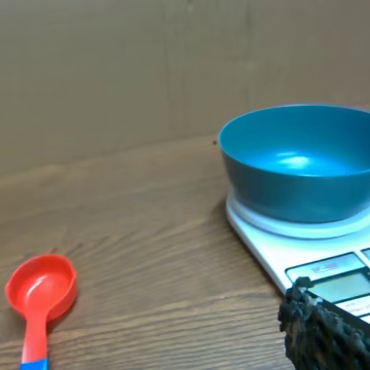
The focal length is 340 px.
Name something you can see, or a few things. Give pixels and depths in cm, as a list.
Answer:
- brown cardboard wall (5, 72): 49.4 cm

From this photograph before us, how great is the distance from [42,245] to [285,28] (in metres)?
0.527

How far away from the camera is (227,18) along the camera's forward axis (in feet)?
1.854

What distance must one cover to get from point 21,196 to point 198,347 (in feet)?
1.192

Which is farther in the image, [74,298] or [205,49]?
[205,49]

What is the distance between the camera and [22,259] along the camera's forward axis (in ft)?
1.191

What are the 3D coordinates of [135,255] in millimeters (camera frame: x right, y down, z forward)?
(-55, 77, 362)

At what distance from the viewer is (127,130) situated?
60.1 centimetres

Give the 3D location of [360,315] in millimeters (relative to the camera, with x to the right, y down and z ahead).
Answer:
(129, 97, 272)

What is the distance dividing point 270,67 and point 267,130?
25.6 cm

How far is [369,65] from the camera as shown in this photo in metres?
0.681

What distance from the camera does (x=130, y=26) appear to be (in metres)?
0.523

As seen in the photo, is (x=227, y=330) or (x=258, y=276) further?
(x=258, y=276)

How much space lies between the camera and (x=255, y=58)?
61.0 cm

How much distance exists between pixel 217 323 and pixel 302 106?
267mm

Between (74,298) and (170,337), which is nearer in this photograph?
(170,337)

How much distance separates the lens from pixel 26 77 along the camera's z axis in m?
0.508

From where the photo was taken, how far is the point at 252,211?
352 millimetres
